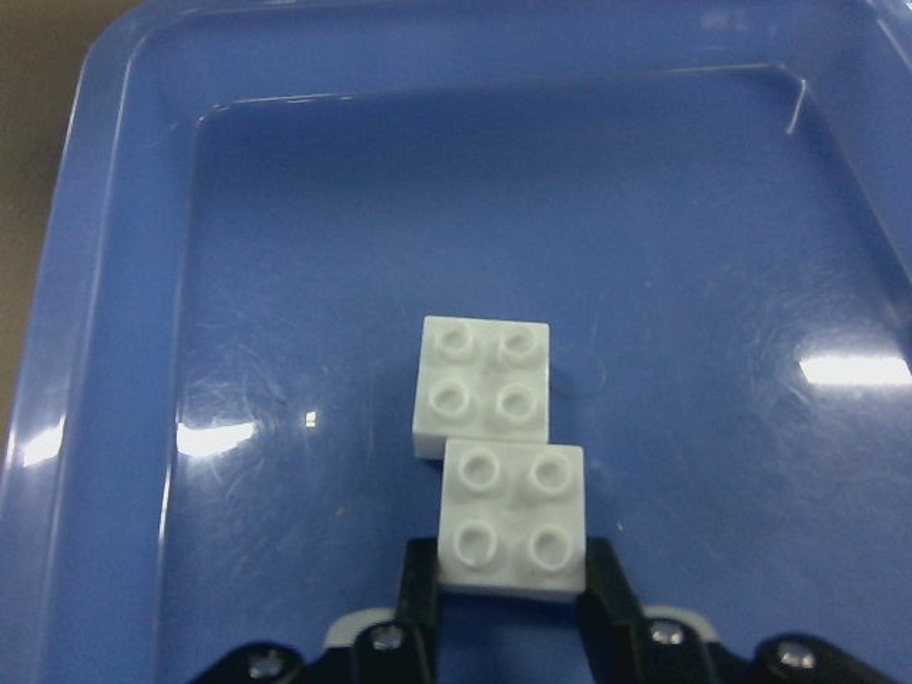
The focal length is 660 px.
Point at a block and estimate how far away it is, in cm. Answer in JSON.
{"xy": [482, 369], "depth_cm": 16.2}
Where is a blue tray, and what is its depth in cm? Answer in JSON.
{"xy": [673, 181], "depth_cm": 21.7}
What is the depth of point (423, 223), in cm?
20.8
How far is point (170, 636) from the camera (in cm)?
15.1
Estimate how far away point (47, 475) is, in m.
0.138
